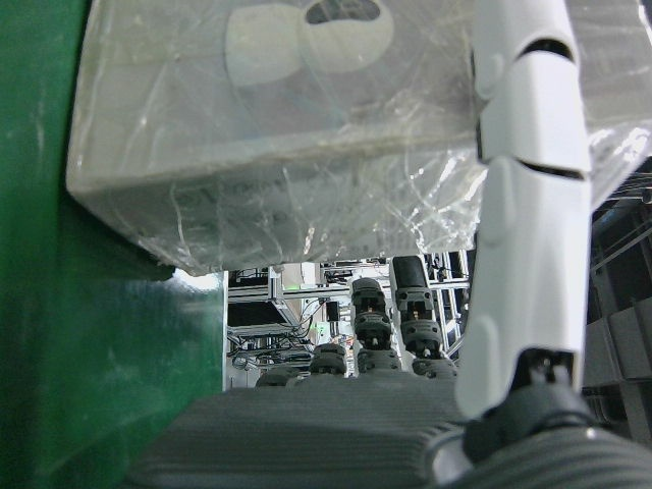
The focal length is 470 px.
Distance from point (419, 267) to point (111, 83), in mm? Just about 162 millimeters.
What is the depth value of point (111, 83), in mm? It's about 110 millimeters away.
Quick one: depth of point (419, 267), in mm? Approximately 232 millimeters.
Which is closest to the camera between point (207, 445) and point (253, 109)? Point (207, 445) is closer.
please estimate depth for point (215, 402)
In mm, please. 99 millimeters, roughly.
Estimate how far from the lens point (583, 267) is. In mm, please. The depth is 70 millimeters.
